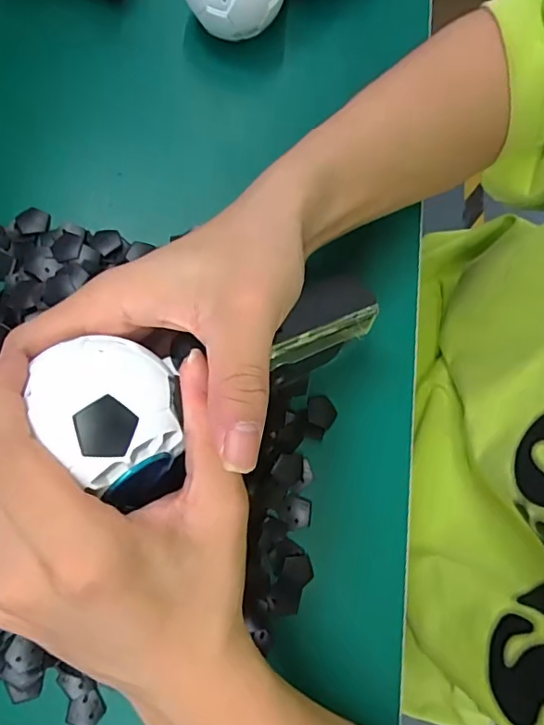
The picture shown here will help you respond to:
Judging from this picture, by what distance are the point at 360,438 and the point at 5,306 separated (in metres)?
0.219

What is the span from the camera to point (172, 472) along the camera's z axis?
197 mm

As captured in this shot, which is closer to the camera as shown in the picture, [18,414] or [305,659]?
[18,414]

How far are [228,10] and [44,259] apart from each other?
0.183 m

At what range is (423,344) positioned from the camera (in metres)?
0.520

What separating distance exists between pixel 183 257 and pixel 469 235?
0.386m

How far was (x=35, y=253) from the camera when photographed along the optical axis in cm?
30.2

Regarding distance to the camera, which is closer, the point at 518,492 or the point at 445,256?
the point at 518,492

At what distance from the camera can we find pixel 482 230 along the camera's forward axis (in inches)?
19.72

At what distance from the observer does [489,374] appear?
0.386m

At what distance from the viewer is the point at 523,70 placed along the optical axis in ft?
0.957

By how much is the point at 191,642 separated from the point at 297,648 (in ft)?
0.400

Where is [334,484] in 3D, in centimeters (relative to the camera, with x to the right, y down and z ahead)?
(3.5, 6.9, 30.6)

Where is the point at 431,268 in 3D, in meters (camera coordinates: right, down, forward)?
(0.157, -0.094, 0.527)

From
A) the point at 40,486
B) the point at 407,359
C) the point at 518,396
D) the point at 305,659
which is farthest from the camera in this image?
the point at 518,396

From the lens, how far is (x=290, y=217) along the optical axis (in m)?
0.214

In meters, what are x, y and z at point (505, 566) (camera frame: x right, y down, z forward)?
(0.148, 0.129, 0.346)

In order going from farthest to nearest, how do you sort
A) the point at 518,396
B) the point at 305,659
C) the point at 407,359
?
the point at 518,396
the point at 407,359
the point at 305,659

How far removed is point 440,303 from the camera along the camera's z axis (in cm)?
52.1

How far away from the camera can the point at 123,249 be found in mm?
311

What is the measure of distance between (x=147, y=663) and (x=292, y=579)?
0.422 ft

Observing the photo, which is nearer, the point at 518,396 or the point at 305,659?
the point at 305,659

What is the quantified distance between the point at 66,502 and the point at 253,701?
0.104 metres
